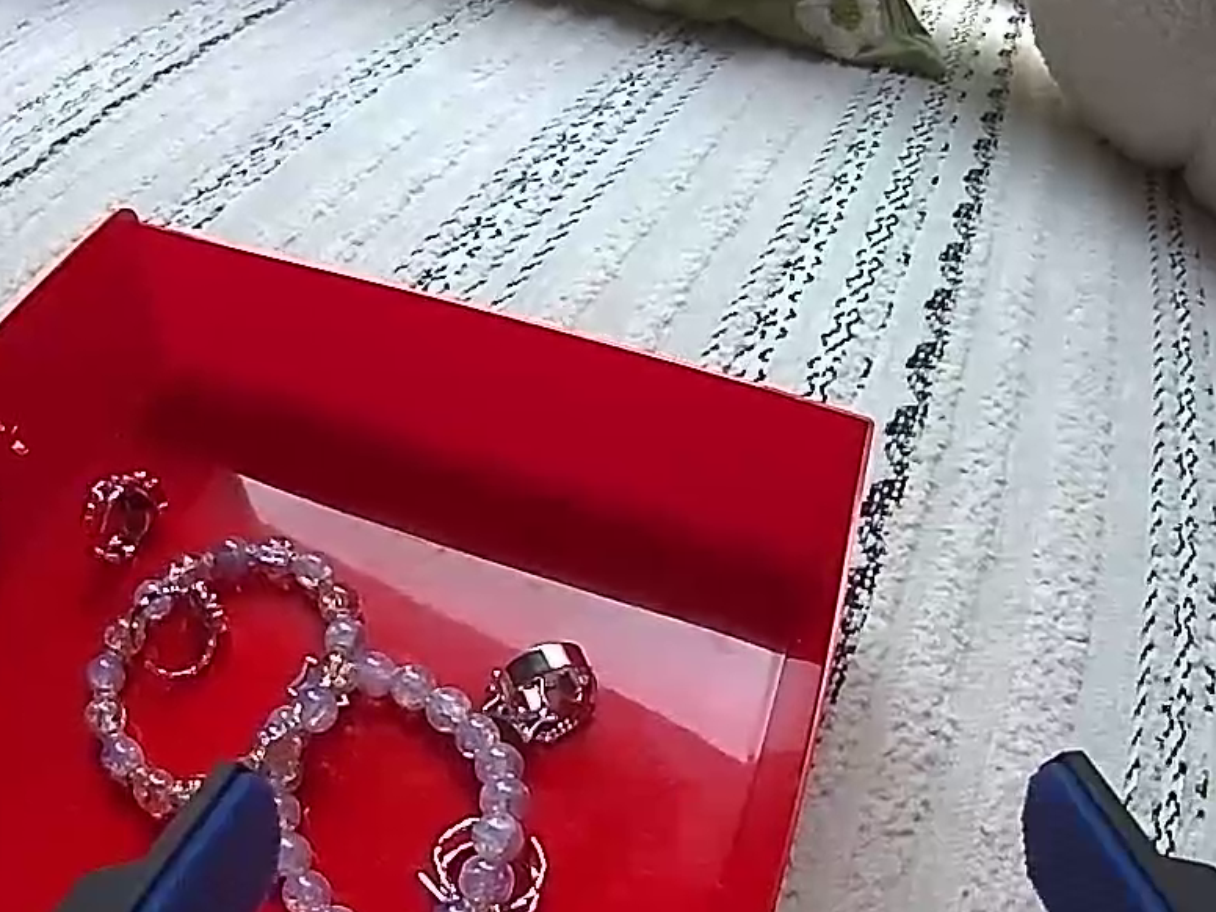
Compute the depth of the silver charm near (550, 688) in camera coordinates. Measure in cm. No need to be exact. Digits only. 21
Is the silver charm near (550, 688)'s width under 1 cm? (Y/N) N
